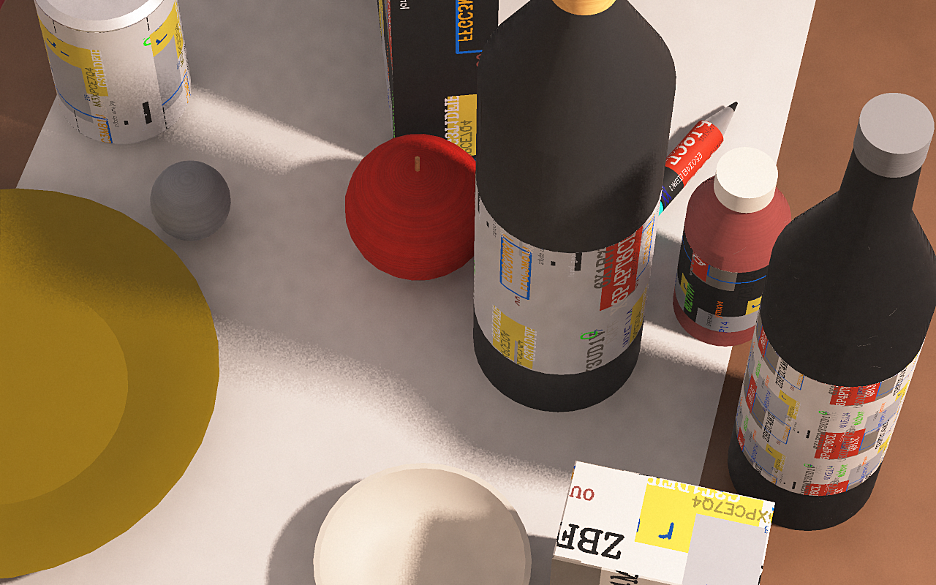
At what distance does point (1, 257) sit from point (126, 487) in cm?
15.8

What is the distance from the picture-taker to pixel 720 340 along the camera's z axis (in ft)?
4.06

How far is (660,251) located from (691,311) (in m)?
0.06

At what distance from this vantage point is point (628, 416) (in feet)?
4.00

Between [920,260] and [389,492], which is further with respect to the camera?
[389,492]

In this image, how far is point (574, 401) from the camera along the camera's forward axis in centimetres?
121.3

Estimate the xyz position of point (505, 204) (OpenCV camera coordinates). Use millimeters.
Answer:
(17, -40, 1077)

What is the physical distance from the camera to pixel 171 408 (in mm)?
1206

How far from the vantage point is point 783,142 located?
1.31 m

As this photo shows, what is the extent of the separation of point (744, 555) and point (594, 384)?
0.506ft

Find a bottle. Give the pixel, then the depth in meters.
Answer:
(729, 248), 1.166 meters

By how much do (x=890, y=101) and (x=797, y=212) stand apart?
1.092ft

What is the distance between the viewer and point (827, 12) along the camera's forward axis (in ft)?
4.45

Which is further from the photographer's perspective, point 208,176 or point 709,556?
point 208,176

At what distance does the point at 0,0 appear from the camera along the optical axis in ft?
8.28

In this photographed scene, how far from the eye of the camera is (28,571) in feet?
3.78

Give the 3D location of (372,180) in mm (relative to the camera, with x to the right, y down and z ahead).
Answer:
(-49, -57, 1216)

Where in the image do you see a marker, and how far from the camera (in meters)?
(693, 153), 1.285 meters

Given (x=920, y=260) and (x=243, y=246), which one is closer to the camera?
(x=920, y=260)
